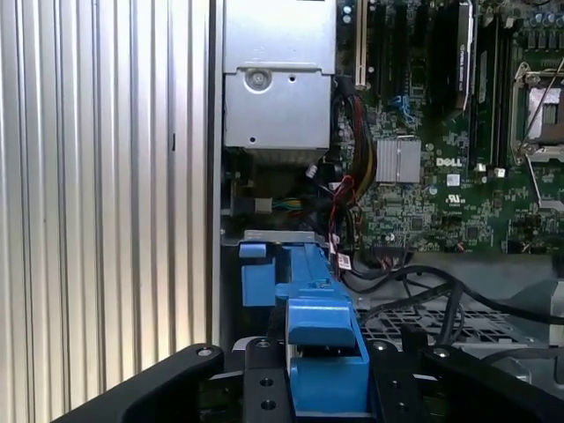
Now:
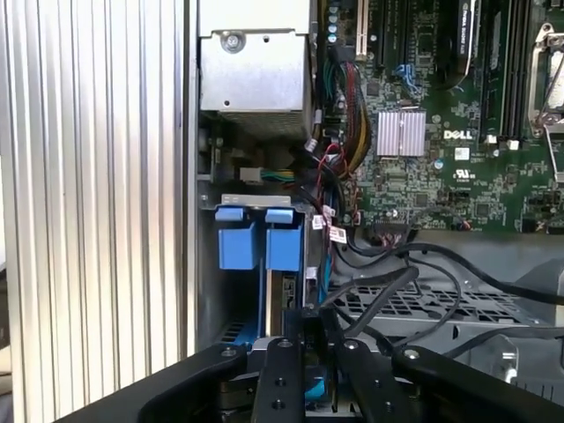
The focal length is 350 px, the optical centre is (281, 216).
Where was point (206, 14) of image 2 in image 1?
[232, 51]
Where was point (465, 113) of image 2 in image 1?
[455, 142]
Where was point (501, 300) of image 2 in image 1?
[493, 318]
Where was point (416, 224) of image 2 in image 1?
[412, 247]
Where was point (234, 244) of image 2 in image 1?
[257, 281]
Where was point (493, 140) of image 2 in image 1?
[483, 168]
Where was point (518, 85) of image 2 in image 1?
[503, 118]
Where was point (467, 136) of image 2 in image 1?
[457, 163]
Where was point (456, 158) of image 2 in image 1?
[448, 184]
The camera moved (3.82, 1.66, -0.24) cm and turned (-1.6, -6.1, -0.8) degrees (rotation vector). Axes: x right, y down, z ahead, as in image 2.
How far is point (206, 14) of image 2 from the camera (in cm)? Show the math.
Same point in image 1: (232, 51)
Lens distortion: small
Without the rotation = (232, 51) rotated by (1.6, 6.1, 0.8) degrees = (272, 40)
Disparity in x = 272 − 206 = 66 px
Pixels from centre = 272 − 281 = -9 px
Depth = (focal length × move right − pixels from centre × move ahead) / disparity = (350 × 3.82 − (-9) × (-0.24)) / 66 = (1337 − 2.16) / 66 = 1334.84 / 66 = 20.2 cm
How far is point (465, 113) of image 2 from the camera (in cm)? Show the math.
Same point in image 1: (455, 142)
Lens distortion: small
Without the rotation = (455, 142) rotated by (1.6, 6.1, 0.8) degrees = (507, 130)
Disparity in x = 507 − 465 = 42 px
Pixels from centre = 507 − 281 = 226 px
Depth = (focal length × move right − pixels from centre × move ahead) / disparity = (350 × 3.82 − 226 × (-0.24)) / 42 = (1337 − (-54.24)) / 42 = 1391.24 / 42 = 33.1 cm
